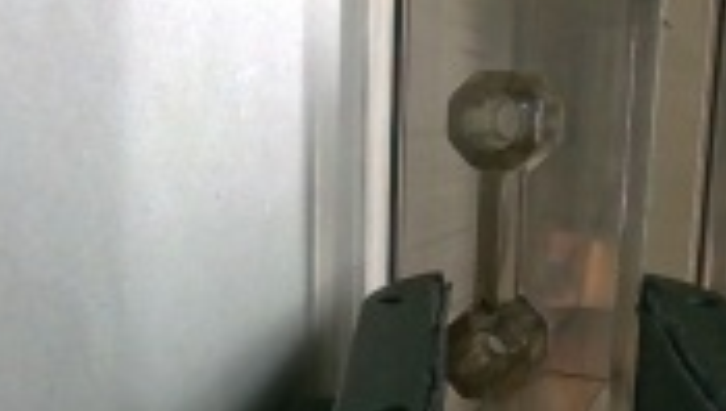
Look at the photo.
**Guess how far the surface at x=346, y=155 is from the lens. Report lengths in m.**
The estimated depth of the surface at x=346, y=155 from the camera is 0.091 metres.

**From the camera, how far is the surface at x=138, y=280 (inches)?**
The depth of the surface at x=138, y=280 is 2.8 inches.

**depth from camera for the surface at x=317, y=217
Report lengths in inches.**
Measured from the camera, the surface at x=317, y=217 is 3.4 inches away.

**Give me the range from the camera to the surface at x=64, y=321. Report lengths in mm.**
The camera is separated from the surface at x=64, y=321 by 64 millimetres.

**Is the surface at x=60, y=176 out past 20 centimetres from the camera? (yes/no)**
No

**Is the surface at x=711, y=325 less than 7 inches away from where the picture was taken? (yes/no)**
Yes

